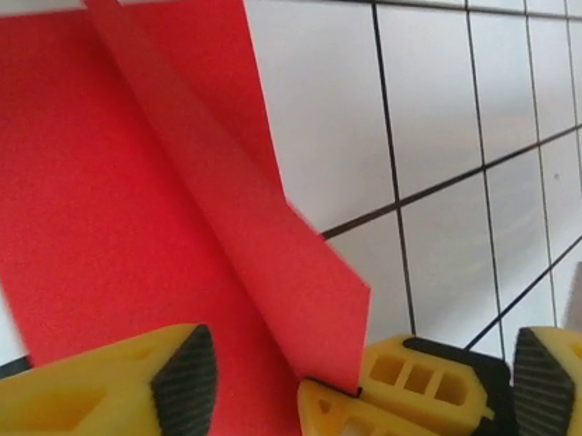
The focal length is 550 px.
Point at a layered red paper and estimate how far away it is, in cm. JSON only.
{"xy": [105, 126], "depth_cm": 15.9}
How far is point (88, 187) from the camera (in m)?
0.155
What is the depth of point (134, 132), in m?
0.166
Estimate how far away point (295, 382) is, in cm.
20.6
